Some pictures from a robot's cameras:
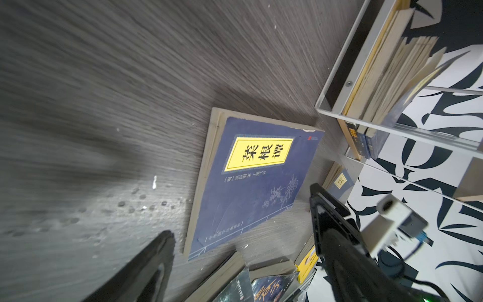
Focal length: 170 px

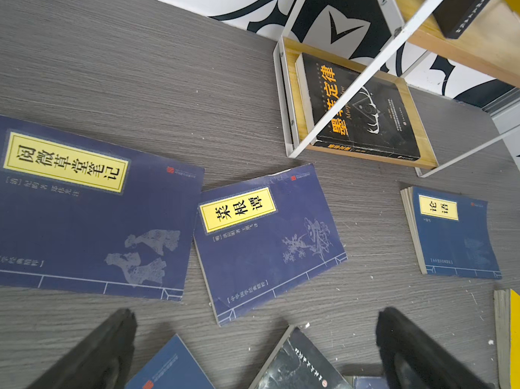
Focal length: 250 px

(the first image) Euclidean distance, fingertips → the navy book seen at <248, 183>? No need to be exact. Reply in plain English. The Euclidean distance from the gripper fingertips to the navy book seen at <248, 183> is 0.08 metres.
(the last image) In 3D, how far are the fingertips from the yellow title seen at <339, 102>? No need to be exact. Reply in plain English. The distance from the fingertips to the yellow title seen at <339, 102> is 0.24 metres.
